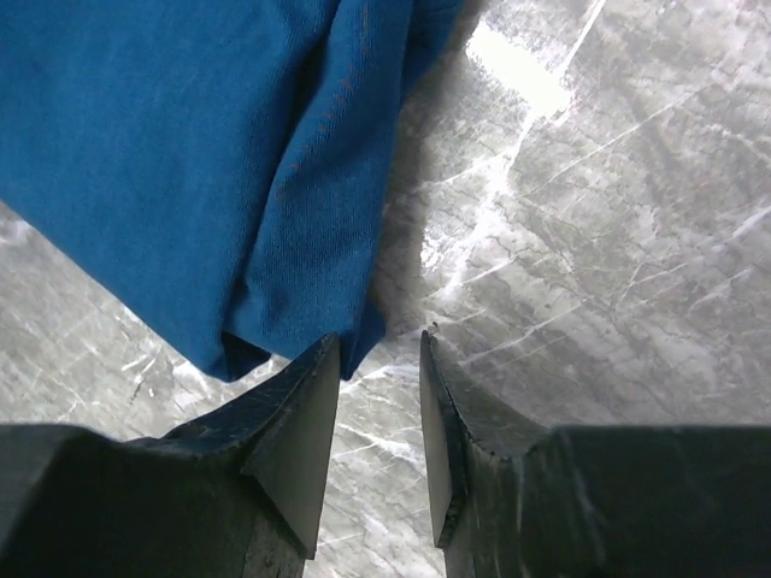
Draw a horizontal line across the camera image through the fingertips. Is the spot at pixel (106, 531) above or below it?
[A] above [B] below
[B] below
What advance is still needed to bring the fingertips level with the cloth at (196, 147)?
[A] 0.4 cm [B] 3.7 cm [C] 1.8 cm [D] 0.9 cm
[B] 3.7 cm
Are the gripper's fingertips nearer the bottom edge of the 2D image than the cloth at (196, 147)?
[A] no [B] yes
[B] yes
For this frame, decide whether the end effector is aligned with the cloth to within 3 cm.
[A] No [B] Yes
[A] No
